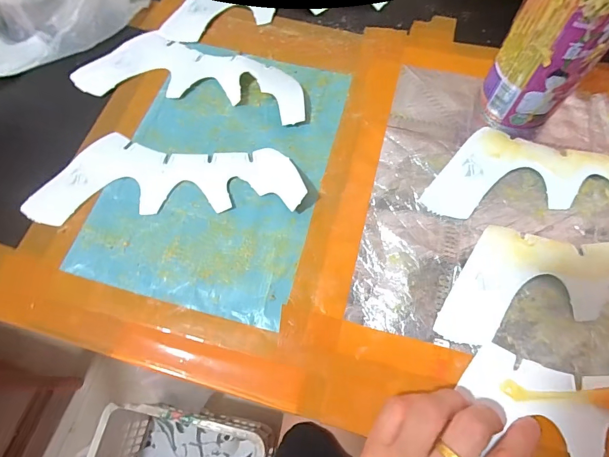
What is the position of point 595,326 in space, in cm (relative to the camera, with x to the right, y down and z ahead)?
(20.1, 6.7, 26.2)

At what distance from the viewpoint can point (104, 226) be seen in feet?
0.95

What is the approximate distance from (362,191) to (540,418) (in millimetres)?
192

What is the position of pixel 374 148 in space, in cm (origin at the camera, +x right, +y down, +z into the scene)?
(5.8, -6.7, 31.4)

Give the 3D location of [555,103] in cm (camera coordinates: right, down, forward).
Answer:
(19.5, -9.8, 29.5)

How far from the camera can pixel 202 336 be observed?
261mm

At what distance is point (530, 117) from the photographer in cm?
30.9

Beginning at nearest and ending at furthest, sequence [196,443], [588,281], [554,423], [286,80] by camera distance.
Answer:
[554,423]
[588,281]
[286,80]
[196,443]

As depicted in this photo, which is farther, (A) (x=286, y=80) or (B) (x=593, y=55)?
(A) (x=286, y=80)

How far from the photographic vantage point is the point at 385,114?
1.080 ft

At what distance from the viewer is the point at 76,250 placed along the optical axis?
28.1 centimetres

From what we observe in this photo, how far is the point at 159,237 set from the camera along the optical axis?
288 millimetres

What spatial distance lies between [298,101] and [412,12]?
16.4 cm

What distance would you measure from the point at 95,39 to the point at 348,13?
24.3 cm

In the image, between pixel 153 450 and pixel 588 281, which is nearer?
pixel 588 281

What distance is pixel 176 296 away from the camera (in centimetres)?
27.1

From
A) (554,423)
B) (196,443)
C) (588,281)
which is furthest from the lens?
(196,443)

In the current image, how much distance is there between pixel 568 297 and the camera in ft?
0.87

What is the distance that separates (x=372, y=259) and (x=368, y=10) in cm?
26.5

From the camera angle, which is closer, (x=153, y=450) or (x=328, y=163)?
(x=328, y=163)

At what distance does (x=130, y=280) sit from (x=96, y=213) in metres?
0.07

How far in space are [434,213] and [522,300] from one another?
0.09 m

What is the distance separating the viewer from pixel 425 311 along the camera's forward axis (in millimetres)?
266
